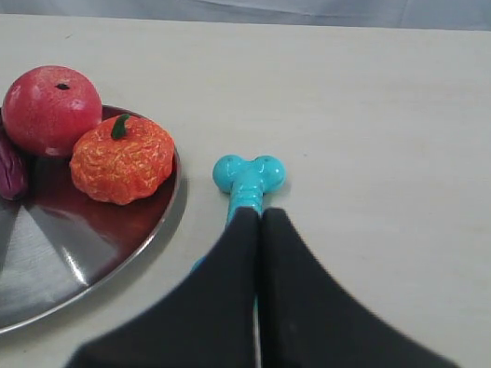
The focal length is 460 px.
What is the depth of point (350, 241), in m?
0.343
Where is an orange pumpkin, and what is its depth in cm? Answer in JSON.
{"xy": [121, 162], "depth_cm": 35.4}
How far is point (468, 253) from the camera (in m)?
0.331
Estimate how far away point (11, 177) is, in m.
0.386
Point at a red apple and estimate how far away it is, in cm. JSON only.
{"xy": [52, 104], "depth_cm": 38.6}
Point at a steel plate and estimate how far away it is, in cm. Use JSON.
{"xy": [30, 255], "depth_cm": 34.1}
